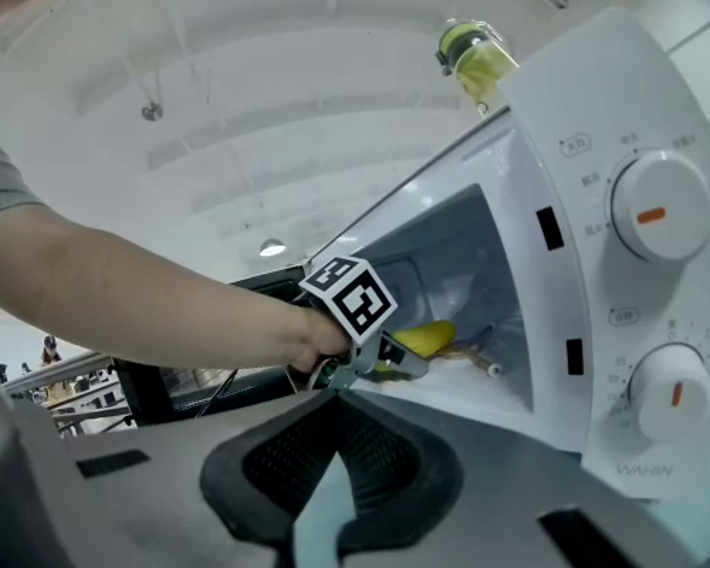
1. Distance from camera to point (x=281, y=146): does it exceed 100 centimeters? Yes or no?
yes
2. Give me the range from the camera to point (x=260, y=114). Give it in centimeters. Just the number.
229.3
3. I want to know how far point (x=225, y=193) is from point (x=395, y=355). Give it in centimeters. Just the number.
445.4
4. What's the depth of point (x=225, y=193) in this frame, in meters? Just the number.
3.478
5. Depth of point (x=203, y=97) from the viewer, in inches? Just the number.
66.1
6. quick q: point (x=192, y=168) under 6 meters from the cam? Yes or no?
yes
